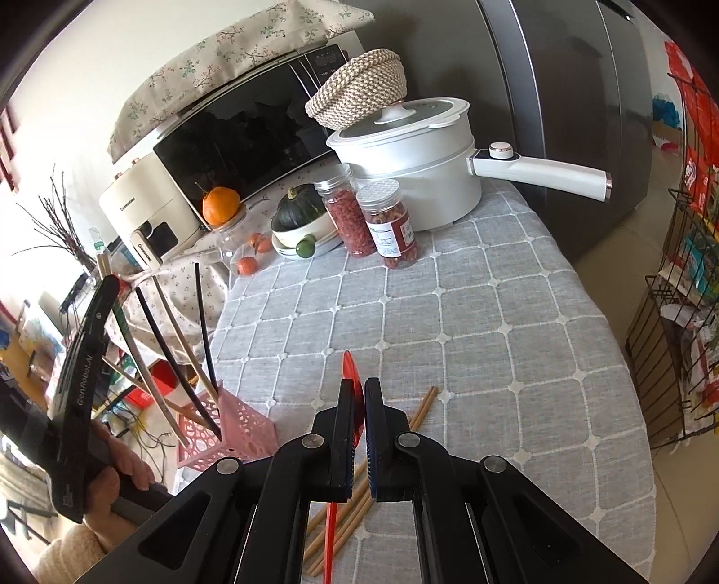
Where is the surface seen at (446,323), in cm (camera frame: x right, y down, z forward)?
(9.9, 0.8, 31.2)

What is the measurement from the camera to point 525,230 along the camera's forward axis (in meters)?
0.34

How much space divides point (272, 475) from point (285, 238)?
44.5 cm

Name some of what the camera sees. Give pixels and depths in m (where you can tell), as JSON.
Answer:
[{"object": "red plastic spoon", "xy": [347, 366]}, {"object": "white pot", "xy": [418, 180], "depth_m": 0.339}, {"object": "woven basket", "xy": [360, 88], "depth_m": 0.282}, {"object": "pink perforated basket", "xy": [245, 434], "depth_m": 0.238}, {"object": "squash bowl", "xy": [301, 216], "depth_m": 0.450}, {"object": "wire rack", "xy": [674, 337]}]

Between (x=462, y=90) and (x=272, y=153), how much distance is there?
0.43 metres

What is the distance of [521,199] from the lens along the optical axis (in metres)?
0.39

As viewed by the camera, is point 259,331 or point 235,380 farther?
point 259,331

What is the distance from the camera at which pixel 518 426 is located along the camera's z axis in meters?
0.21

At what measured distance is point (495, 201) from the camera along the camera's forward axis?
0.41 metres

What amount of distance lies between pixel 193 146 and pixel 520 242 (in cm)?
62.5

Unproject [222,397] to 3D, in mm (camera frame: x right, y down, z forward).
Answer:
(-134, 78, 235)

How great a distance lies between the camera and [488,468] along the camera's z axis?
0.206 ft

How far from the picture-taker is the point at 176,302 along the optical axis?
24.05 inches

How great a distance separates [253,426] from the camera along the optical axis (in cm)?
26.4

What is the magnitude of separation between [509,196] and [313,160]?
0.42 metres

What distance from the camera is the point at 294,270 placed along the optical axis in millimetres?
493

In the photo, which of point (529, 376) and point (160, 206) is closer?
point (529, 376)

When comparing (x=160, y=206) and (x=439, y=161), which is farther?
(x=160, y=206)
